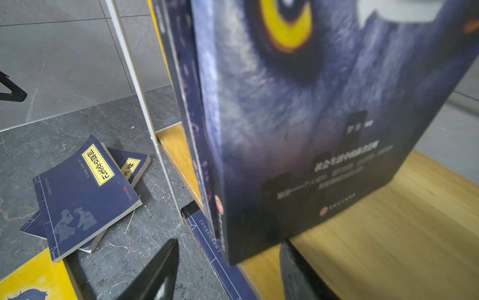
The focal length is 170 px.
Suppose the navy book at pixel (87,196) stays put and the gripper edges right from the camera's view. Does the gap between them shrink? no
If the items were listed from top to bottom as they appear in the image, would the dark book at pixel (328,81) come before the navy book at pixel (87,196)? yes
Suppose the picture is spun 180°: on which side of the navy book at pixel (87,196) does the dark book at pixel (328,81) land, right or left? left
